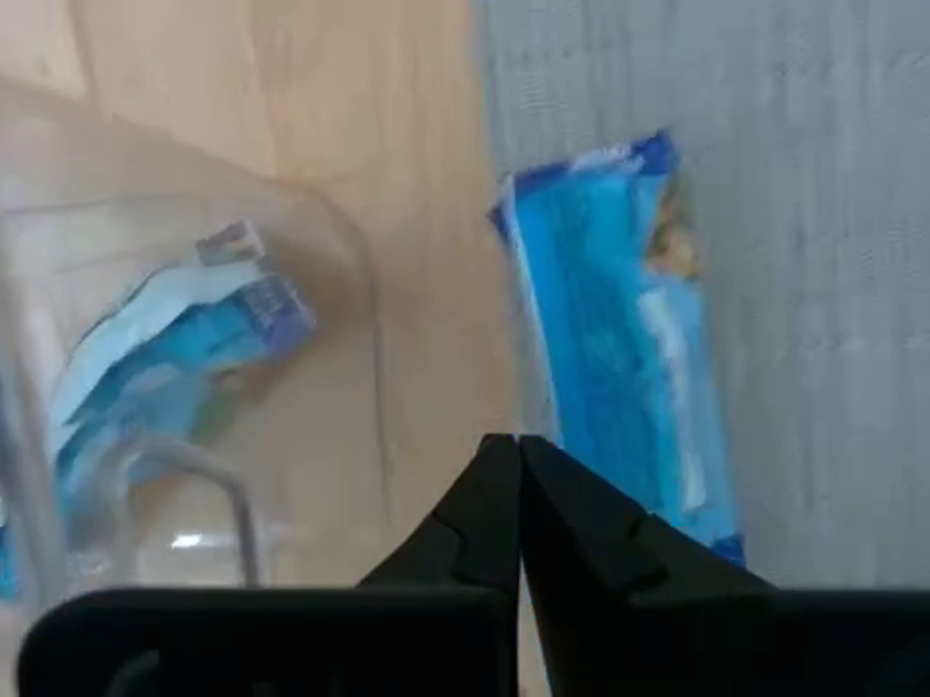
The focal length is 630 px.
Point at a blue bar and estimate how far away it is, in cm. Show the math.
Location: (619, 330)
Endpoints: (542, 377), (708, 347)
Size in the image = sqrt((708 - 542)^2 + (377 - 347)^2) = 169 px
True size: about 3.3 cm
Depth = focal length * true size / size in the image = 630 * 3.3 / 169 = 12.3 cm
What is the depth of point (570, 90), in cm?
13.7
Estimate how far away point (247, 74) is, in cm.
15.4
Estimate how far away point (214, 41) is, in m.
0.15
